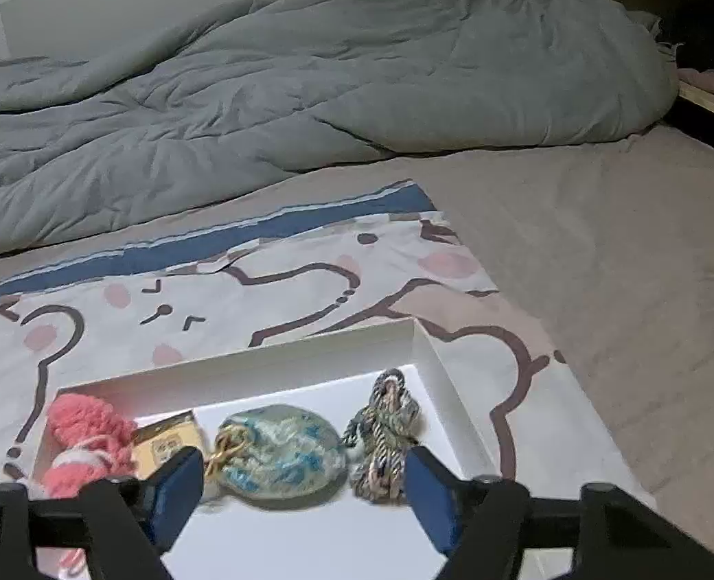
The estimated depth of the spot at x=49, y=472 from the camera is 297 millimetres.
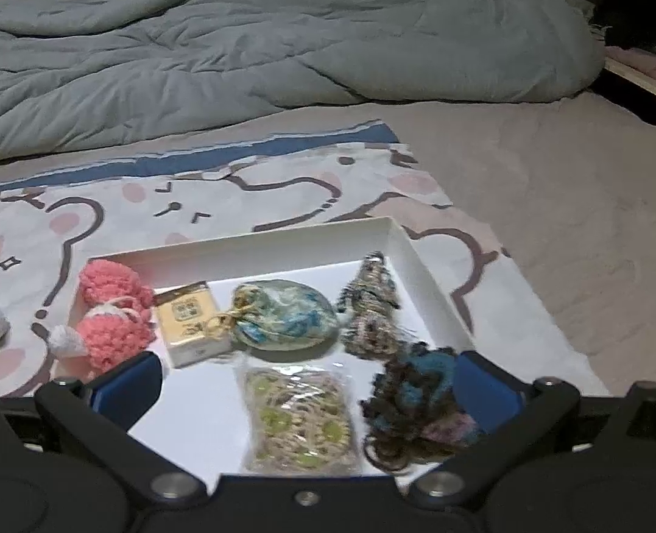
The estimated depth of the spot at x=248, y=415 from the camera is 332 millimetres.
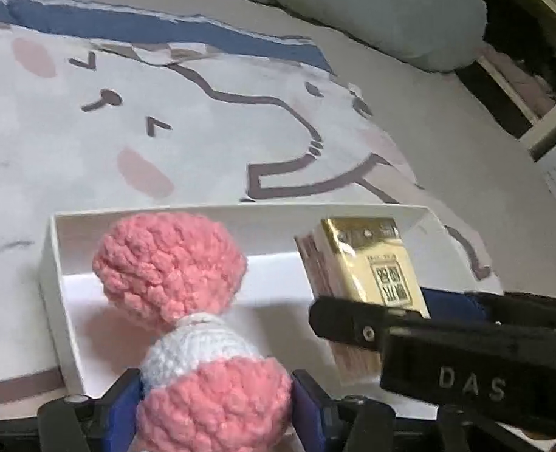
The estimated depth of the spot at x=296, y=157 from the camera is 400 millimetres.
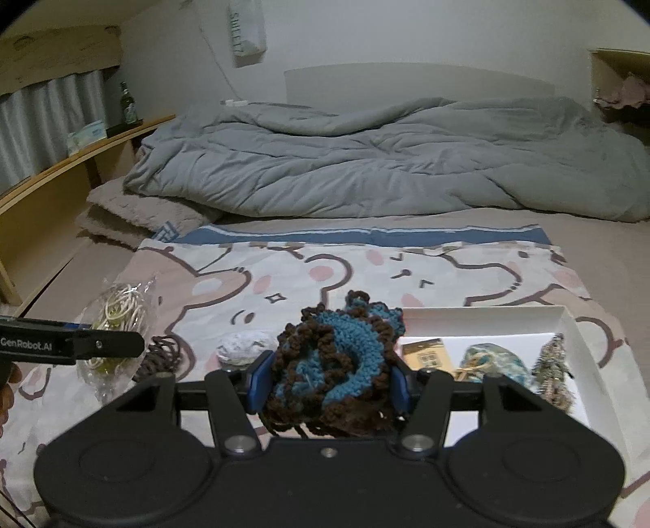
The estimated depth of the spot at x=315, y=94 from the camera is 1043 millimetres.
